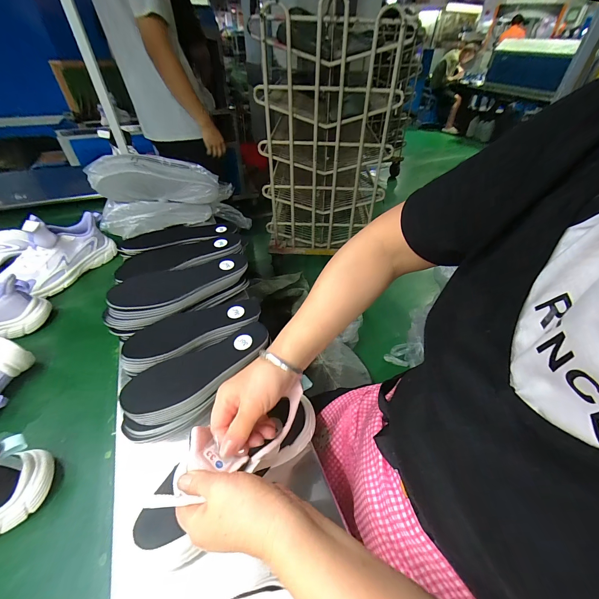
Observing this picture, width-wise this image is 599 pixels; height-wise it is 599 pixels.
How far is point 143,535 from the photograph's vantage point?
28.9cm

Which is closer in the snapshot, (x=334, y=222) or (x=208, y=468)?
(x=208, y=468)

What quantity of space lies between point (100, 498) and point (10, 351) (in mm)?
281

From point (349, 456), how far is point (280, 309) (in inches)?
29.70

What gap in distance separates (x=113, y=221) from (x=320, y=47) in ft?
3.408

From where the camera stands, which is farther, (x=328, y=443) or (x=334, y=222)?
(x=334, y=222)

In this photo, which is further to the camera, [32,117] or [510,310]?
[32,117]

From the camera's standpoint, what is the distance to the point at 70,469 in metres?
0.400

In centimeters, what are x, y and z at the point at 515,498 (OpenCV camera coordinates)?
(11.7, 10.7, 15.2)

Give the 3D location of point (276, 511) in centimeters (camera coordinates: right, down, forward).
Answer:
(-1.6, 15.7, 21.8)

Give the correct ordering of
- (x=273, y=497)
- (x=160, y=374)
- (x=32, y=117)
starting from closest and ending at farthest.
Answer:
(x=273, y=497) < (x=160, y=374) < (x=32, y=117)

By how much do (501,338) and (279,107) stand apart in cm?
146.0

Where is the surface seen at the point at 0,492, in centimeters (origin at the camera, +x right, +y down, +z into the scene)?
(-32.9, 21.2, 33.6)

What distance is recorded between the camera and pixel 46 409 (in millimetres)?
454

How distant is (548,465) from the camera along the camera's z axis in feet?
0.462

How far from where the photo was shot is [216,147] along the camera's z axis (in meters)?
1.233

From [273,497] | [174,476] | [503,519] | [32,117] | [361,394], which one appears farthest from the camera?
[32,117]

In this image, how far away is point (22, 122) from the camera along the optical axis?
1888mm

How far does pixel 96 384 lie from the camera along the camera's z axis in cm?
48.2

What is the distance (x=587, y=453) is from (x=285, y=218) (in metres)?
1.652

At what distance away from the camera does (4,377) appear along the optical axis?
46.1cm

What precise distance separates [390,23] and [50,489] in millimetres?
1671

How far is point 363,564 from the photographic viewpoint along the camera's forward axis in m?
0.199
